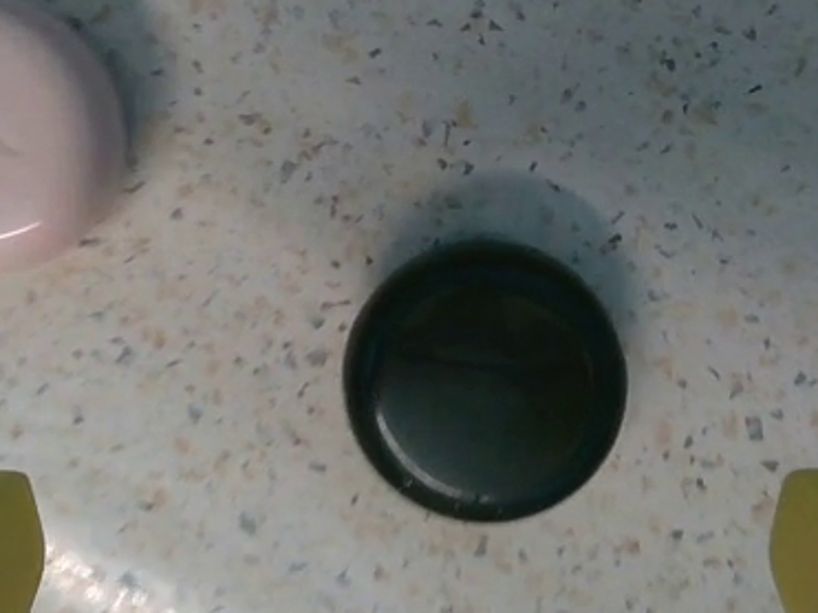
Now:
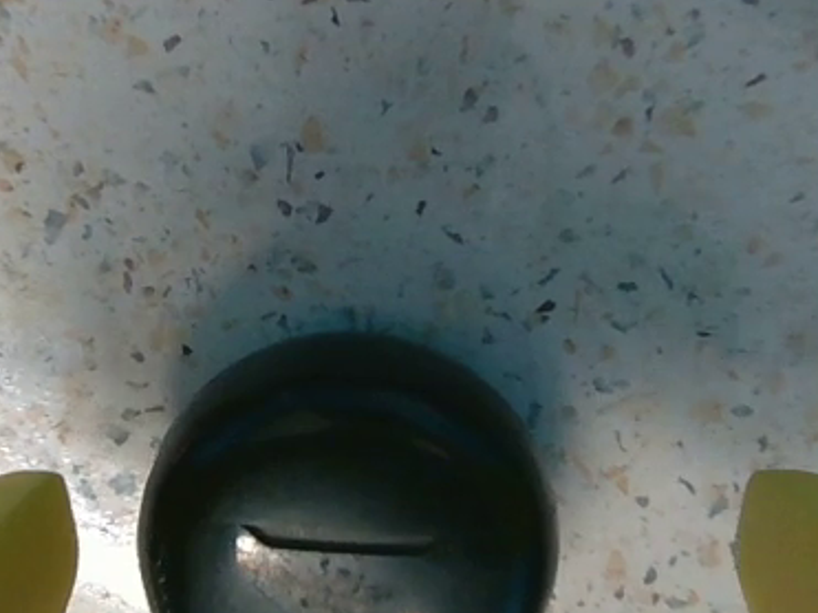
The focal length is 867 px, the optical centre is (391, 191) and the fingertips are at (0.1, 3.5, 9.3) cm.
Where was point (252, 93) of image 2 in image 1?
[424, 87]
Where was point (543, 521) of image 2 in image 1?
[617, 365]
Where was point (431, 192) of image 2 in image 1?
[539, 157]
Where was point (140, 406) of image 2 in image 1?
[333, 300]
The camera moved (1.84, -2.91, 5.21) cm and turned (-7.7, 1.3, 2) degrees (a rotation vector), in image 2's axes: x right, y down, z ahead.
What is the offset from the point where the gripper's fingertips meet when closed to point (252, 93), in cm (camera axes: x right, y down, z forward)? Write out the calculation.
In image 1: (424, 87)
Lens distortion: small
Corrected for the turn = (424, 87) rotated by (7.7, -1.3, -2) degrees = (399, -35)
Shift in x = 399 − 252 = 147 px
Pixels from centre = 399 − 391 = 8 px
Depth = (focal length × move right − pixels from centre × move ahead) ÷ shift = (867 × 1.84 − 8 × 5.21) ÷ 147 = (1595.28 − 41.68) ÷ 147 = 1553.6 ÷ 147 = 10.6 cm
Right of the camera = (x − centre x) × depth ÷ focal length = (252 − 391) × 10.6 ÷ 867 = -1.7 cm
Down from the camera = (y − centre y) × depth ÷ focal length = (93 − 191) × 10.6 ÷ 867 = -1.2 cm
From the fingertips = (right, down, depth) − fingertips = (-1.7, -1.2, 10.6) − (0.1, 3.5, 9.3) = (-1.8, -4.7, 1.3) cm
Would closing now pinch that exact spot? no
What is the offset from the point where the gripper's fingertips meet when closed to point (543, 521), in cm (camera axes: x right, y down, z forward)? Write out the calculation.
In image 1: (617, 365)
Lens distortion: small
Corrected for the turn = (617, 365) rotated by (7.7, -1.3, -2) degrees = (596, 238)
Shift in y = 238 − 521 = -283 px
Pixels from centre = 238 − 191 = 47 px
Depth = (focal length × move down − pixels from centre × move ahead) ÷ shift = (867 × (-2.91) − 47 × 5.21) ÷ (-283) = (-2522.97 − 244.87) ÷ (-283) = -2767.84 ÷ (-283) = 9.8 cm
Right of the camera = (x − centre x) × depth ÷ focal length = (543 − 391) × 9.8 ÷ 867 = 1.7 cm
Down from the camera = (y − centre y) × depth ÷ focal length = (521 − 191) × 9.8 ÷ 867 = 3.7 cm
From the fingertips = (right, down, depth) − fingertips = (1.7, 3.7, 9.8) − (0.1, 3.5, 9.3) = (1.6, 0.2, 0.5) cm
Would closing now pinch that exact spot? yes
